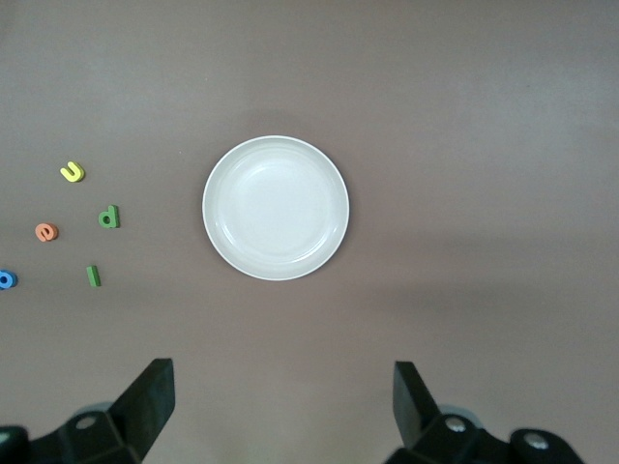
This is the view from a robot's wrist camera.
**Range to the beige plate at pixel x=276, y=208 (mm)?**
529 mm

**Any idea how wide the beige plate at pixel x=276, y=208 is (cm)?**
20.1 cm

